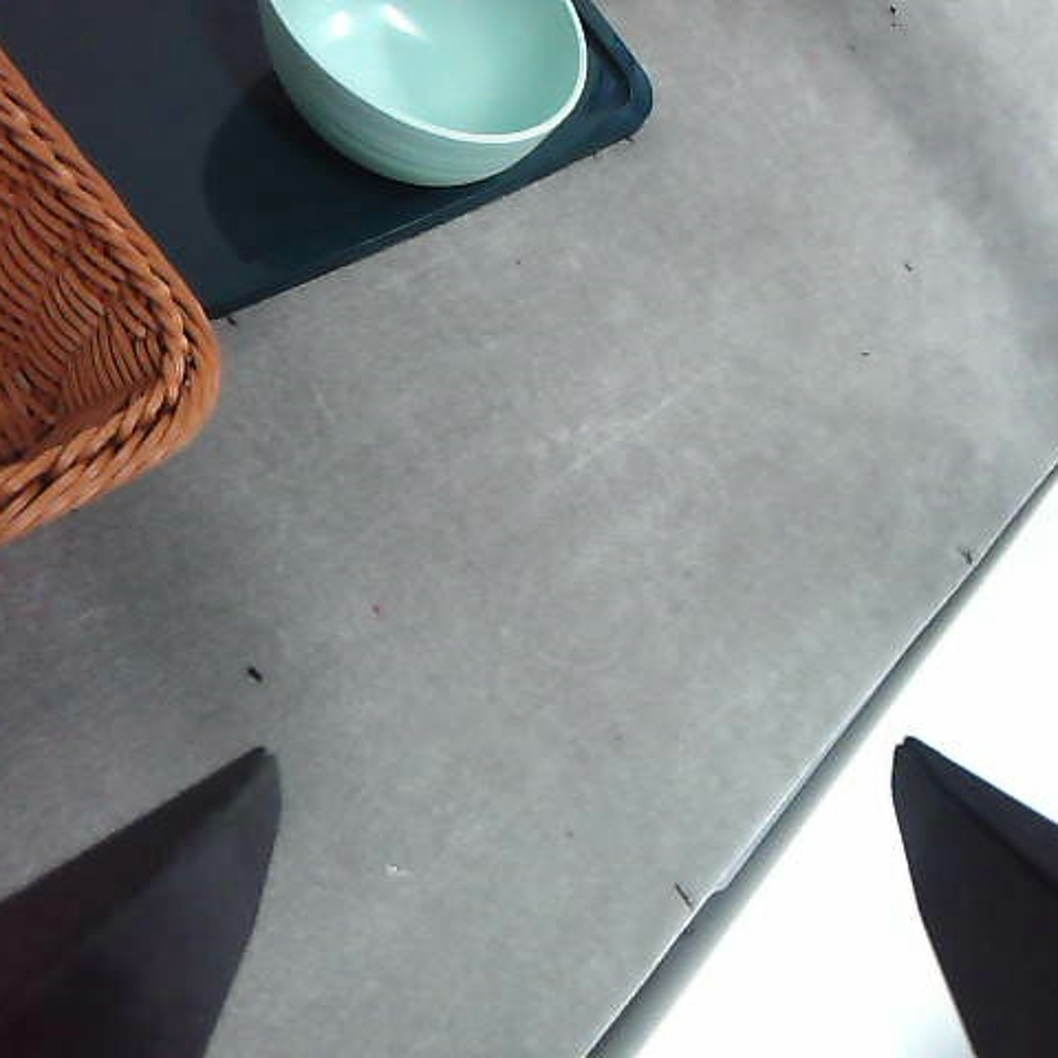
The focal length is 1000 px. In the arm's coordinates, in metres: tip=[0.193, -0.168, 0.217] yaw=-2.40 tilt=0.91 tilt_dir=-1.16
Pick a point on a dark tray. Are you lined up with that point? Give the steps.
Dark tray: at (164, 87)
Going straight down, the gripper lands at: (324, 937)
Offset right in the picture ≈ -0.095 m
Offset up in the picture ≈ 0.277 m
Picture right, in the arm's axes = (cos(yaw), sin(yaw)) = (cos(-2.40), sin(-2.40)) = (-0.737, -0.675)
Picture up, in the arm's axes = (-sin(yaw), cos(yaw)) = (0.675, -0.737)
Move = offset right × picture right + offset up × picture up = -0.095 × (-0.737, -0.675) + 0.277 × (0.675, -0.737) = (0.257, -0.140) m
Target = tip + move = (0.193, -0.168) + (0.257, -0.140) = (0.450, -0.308) m
Length of the move = √(0.257² + (-0.140)²) = 0.293 m
Lined up (within 0.02 m)? 0.293 ≥ 0.02, so no
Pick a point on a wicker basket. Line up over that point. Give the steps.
Wicker basket: at (47, 362)
Going straight down, the gripper lands at: (324, 937)
Offset right in the picture ≈ -0.103 m
Offset up in the picture ≈ 0.147 m
Picture right, in the arm's axes = (cos(yaw), sin(yaw)) = (cos(-2.40), sin(-2.40)) = (-0.737, -0.675)
Picture up, in the arm's axes = (-sin(yaw), cos(yaw)) = (0.675, -0.737)
Move = offset right × picture right + offset up × picture up = -0.103 × (-0.737, -0.675) + 0.147 × (0.675, -0.737) = (0.175, -0.039) m
Target = tip + move = (0.193, -0.168) + (0.175, -0.039) = (0.368, -0.207) m
Length of the move = √(0.175² + (-0.039)²) = 0.179 m
Lined up before the move (within 0.02 m)? 0.179 ≥ 0.02, so no
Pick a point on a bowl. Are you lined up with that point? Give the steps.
Bowl: at (433, 93)
Going straight down, the gripper lands at: (324, 937)
Offset right in the picture ≈ 0.000 m
Offset up in the picture ≈ 0.316 m
Picture right, in the arm's axes = (cos(yaw), sin(yaw)) = (cos(-2.40), sin(-2.40)) = (-0.737, -0.675)
Picture up, in the arm's axes = (-sin(yaw), cos(yaw)) = (0.675, -0.737)
Move = offset right × picture right + offset up × picture up = 0.000 × (-0.737, -0.675) + 0.316 × (0.675, -0.737) = (0.213, -0.233) m
Target = tip + move = (0.193, -0.168) + (0.213, -0.233) = (0.406, -0.401) m
Length of the move = √(0.213² + (-0.233)²) = 0.316 m
Lined up (within 0.02 m)? 0.316 ≥ 0.02, so no
